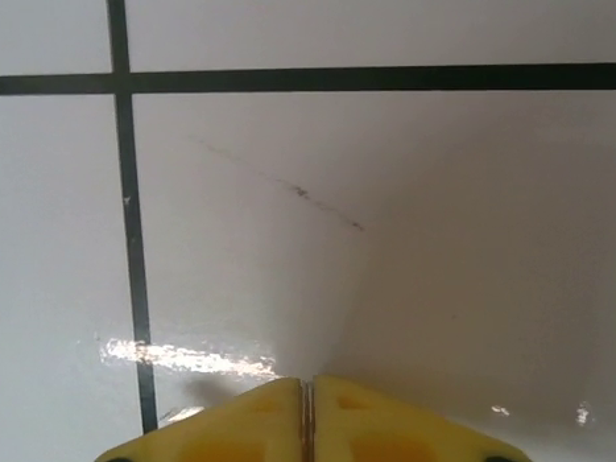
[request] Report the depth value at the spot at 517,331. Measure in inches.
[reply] About 3.6 in from the camera.
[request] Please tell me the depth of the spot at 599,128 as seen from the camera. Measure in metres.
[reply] About 0.081 m from the camera.
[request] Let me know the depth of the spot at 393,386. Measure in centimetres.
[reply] Somewhere near 10.1 cm.
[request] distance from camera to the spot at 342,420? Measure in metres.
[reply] About 0.074 m.
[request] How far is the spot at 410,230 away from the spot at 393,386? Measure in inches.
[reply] Looks like 1.2 in.
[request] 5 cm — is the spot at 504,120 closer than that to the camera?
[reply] Nope
